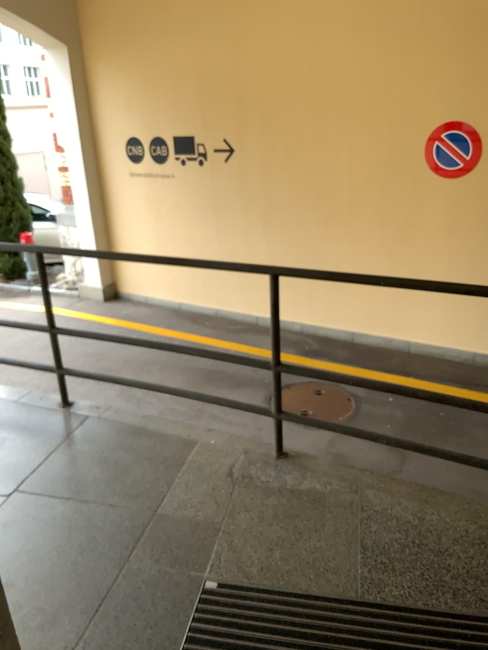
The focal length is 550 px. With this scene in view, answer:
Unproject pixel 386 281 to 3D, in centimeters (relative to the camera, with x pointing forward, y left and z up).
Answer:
(223, -59, 15)

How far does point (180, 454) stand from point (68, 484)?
0.53 metres

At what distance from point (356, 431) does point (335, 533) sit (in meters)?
0.40

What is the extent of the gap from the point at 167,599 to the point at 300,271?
4.25ft

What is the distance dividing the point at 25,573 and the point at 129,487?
553mm

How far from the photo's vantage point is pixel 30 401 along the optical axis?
324 centimetres

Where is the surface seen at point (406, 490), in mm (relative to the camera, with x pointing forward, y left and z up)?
(2324, -697, -733)

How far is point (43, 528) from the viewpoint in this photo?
2.19m

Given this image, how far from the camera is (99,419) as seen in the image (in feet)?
9.89

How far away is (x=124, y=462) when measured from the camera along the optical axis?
8.53 ft

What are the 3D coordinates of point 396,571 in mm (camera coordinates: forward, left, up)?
(1916, -539, -890)

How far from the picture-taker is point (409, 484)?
93.3 inches

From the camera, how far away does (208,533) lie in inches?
84.1

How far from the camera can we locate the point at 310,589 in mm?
1862

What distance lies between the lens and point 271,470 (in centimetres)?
250

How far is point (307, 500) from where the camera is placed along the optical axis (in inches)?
90.4

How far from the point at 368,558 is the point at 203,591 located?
604mm
